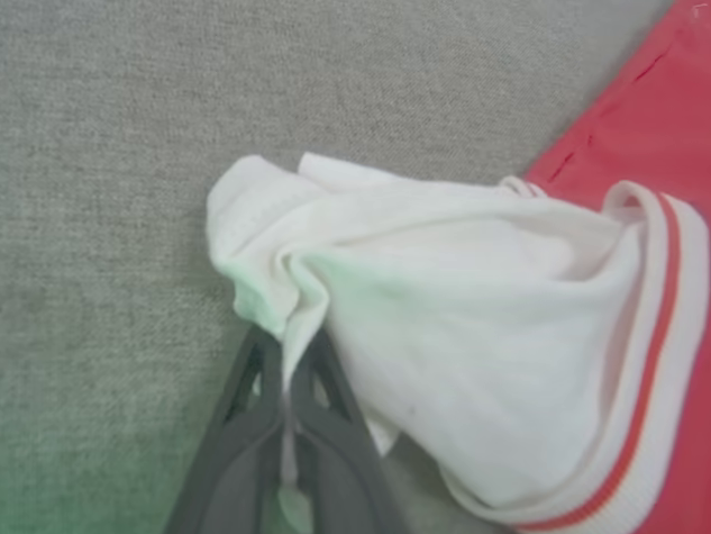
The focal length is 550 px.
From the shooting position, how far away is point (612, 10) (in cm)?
25.3

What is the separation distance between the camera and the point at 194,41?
13.9cm

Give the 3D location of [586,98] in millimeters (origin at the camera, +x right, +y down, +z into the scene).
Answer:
(81, -60, 202)

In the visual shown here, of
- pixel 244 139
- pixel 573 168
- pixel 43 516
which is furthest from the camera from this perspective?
pixel 573 168

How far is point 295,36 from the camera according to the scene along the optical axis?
0.156 metres

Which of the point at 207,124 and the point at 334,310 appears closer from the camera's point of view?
the point at 334,310

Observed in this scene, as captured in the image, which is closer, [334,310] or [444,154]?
[334,310]

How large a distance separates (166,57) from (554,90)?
0.433ft

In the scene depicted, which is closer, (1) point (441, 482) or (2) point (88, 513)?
(2) point (88, 513)

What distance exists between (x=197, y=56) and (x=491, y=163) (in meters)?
0.087

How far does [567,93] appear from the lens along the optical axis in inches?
7.83

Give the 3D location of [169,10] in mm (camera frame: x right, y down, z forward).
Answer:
(-50, -69, 141)

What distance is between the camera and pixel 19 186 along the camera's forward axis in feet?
0.335

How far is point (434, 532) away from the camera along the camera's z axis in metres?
0.110

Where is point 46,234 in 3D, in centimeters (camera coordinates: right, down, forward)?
(-6.0, -0.6, 10.0)

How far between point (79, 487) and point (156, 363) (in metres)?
0.024

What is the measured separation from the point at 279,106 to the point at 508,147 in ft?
0.236

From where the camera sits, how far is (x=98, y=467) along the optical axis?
3.49 inches

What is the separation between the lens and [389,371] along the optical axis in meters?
0.091

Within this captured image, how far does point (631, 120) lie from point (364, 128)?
108 millimetres

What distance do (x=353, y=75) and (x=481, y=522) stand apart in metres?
0.116

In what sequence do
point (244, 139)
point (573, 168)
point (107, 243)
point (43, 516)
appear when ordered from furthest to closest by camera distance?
point (573, 168), point (244, 139), point (107, 243), point (43, 516)

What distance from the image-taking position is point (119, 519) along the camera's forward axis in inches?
3.43
